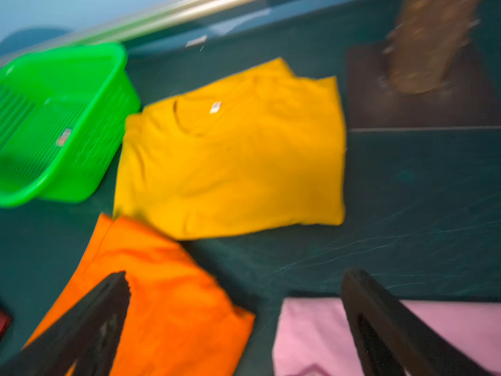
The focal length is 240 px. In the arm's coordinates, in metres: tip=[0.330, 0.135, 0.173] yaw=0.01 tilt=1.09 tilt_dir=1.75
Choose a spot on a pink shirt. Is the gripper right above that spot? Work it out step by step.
Pink shirt: pixel (313, 333)
Going straight down, the gripper lands at: (284, 317)
Offset right in the picture ≈ 0.024 m
Offset up in the picture ≈ -0.012 m
Picture right, in the arm's axes = (cos(yaw), sin(yaw)) = (cos(0.01), sin(0.01)) = (1.000, 0.010)
Picture up, in the arm's axes = (-sin(yaw), cos(yaw)) = (-0.010, 1.000)
Move = offset right · picture right + offset up · picture up = 0.024 · (1.000, 0.010) + (-0.012) · (-0.010, 1.000) = (0.024, -0.012) m
New position = tip + move = (0.330, 0.135) + (0.024, -0.012) = (0.354, 0.123) m
Length of the move = √(0.024² + (-0.012)²) = 0.027 m
Lined up (within 0.02 m)? 0.027 ≥ 0.02, so no
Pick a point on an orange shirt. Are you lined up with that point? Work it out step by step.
Orange shirt: pixel (158, 283)
Going straight down, the gripper lands at: (284, 317)
Offset right in the picture ≈ -0.132 m
Offset up in the picture ≈ 0.030 m
Picture right, in the arm's axes = (cos(yaw), sin(yaw)) = (cos(0.01), sin(0.01)) = (1.000, 0.010)
Picture up, in the arm's axes = (-sin(yaw), cos(yaw)) = (-0.010, 1.000)
Move = offset right · picture right + offset up · picture up = -0.132 · (1.000, 0.010) + 0.030 · (-0.010, 1.000) = (-0.132, 0.029) m
New position = tip + move = (0.330, 0.135) + (-0.132, 0.029) = (0.198, 0.164) m
Length of the move = √((-0.132)² + 0.029²) = 0.135 m
Lined up (within 0.02 m)? 0.135 ≥ 0.02, so no
